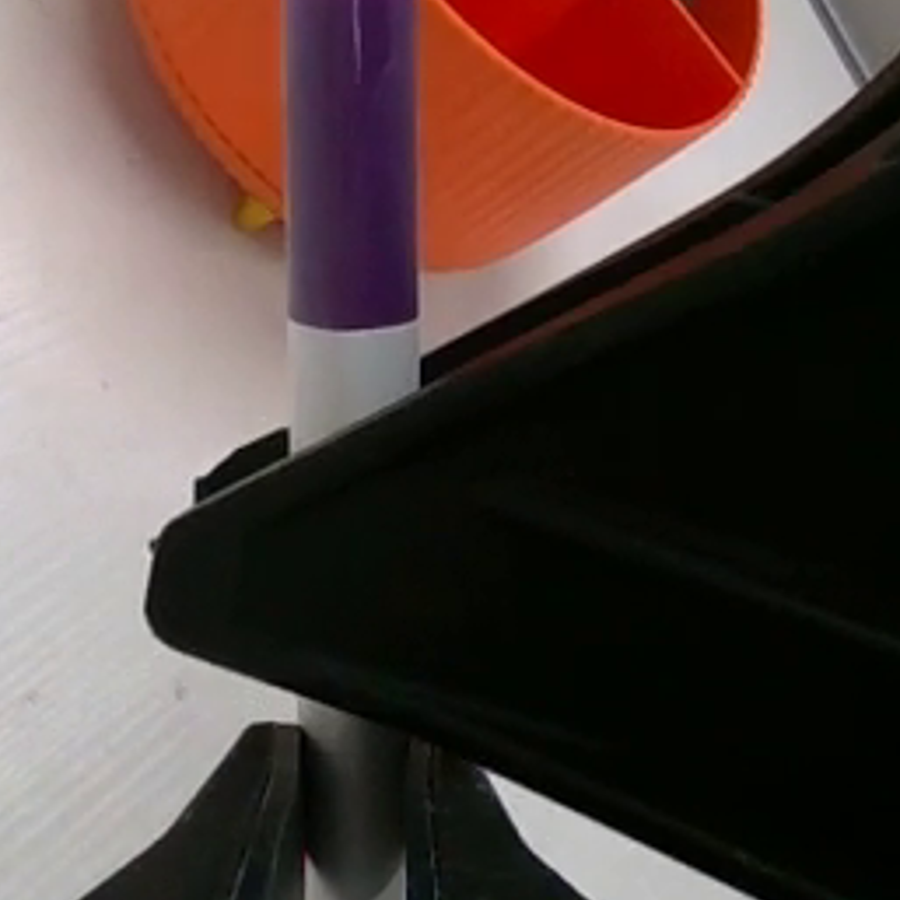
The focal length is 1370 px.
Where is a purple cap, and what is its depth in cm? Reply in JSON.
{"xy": [348, 26], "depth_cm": 11.8}
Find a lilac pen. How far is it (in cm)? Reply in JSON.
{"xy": [355, 229], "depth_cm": 12.2}
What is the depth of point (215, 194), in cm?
34.4
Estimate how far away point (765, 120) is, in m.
0.527
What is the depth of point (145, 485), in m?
0.308
